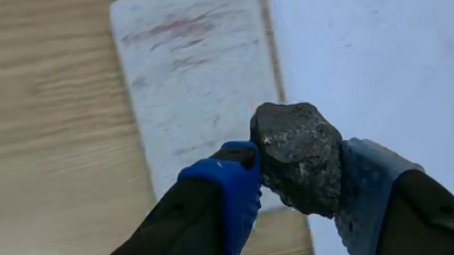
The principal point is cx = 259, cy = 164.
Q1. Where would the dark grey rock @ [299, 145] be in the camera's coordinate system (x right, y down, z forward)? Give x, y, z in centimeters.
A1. (1.1, -0.5, 12.3)

